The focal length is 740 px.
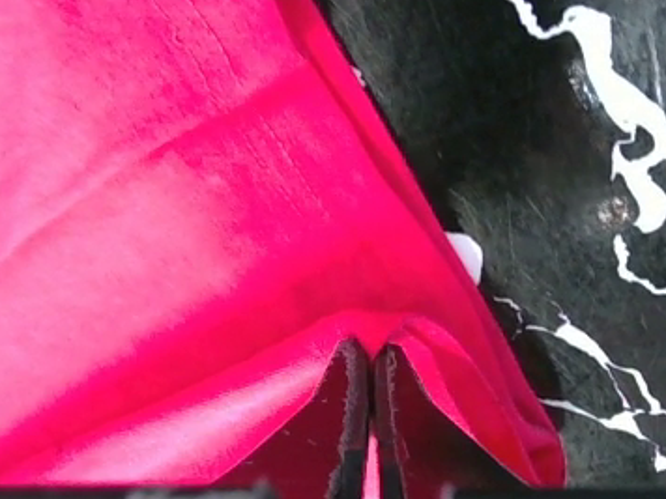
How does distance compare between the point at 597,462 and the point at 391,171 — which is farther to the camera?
the point at 597,462

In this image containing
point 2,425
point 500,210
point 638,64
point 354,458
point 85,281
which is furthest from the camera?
point 2,425

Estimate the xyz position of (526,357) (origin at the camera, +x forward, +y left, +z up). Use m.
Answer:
(0.180, -0.048, -0.027)

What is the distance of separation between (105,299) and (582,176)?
11.5 centimetres

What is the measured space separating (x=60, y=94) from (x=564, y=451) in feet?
0.503

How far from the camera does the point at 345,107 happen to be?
148mm

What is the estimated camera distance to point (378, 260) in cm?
16.3

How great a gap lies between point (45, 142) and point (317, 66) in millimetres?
60

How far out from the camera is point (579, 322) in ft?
0.562

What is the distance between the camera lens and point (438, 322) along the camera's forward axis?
0.168m

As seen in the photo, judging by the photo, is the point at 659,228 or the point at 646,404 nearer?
the point at 659,228

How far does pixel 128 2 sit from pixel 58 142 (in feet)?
0.117

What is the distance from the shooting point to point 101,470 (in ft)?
0.668

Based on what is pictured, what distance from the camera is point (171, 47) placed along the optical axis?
5.62 inches

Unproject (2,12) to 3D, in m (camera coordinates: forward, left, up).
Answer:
(0.143, 0.062, 0.045)

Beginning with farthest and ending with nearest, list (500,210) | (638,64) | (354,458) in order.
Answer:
(500,210) > (638,64) > (354,458)

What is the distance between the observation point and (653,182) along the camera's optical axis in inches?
5.83

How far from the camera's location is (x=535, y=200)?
6.09 inches

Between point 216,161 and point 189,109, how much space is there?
0.012m

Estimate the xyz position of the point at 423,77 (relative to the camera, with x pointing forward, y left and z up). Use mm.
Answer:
(143, -18, 34)

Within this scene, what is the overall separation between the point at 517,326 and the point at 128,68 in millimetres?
104

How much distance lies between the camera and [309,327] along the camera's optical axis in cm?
17.5

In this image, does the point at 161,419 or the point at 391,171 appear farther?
the point at 161,419
